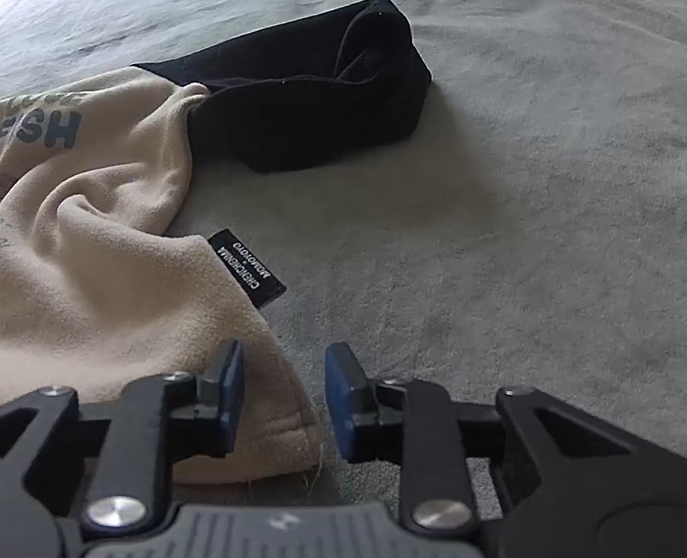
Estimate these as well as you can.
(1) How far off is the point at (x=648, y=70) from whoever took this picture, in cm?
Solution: 28.9 cm
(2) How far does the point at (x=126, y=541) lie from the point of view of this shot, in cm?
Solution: 5.4 cm
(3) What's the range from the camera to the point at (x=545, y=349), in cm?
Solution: 18.4 cm
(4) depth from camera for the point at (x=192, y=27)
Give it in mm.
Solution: 443 mm
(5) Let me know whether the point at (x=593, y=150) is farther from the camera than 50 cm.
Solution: no
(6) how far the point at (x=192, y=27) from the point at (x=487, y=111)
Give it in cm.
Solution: 29.5 cm
